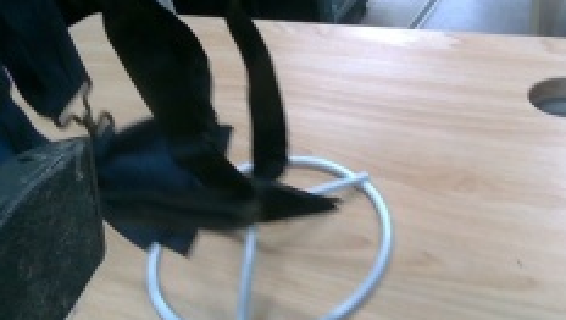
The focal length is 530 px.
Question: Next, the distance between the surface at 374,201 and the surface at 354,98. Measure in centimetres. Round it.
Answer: 12 cm

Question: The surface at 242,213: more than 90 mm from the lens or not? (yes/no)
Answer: yes

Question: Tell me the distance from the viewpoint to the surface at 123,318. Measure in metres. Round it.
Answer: 0.28 m

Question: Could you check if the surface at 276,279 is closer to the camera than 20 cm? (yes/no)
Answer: no

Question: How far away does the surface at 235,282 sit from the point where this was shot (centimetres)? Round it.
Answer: 29 cm

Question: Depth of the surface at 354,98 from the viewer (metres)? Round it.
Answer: 0.39 m

